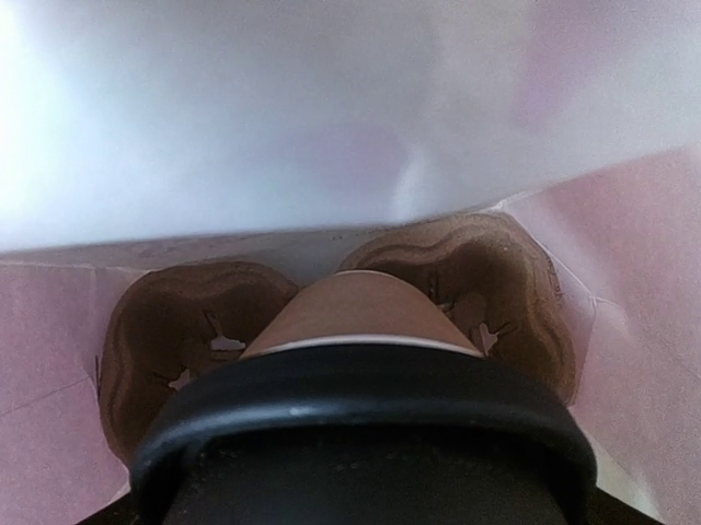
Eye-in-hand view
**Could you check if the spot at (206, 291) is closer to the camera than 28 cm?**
yes

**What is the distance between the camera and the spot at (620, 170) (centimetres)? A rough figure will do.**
20 cm

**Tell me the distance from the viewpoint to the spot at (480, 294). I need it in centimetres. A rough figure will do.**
19 cm

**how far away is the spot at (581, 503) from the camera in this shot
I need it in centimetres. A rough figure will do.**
5 cm

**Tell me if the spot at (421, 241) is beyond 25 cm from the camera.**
no

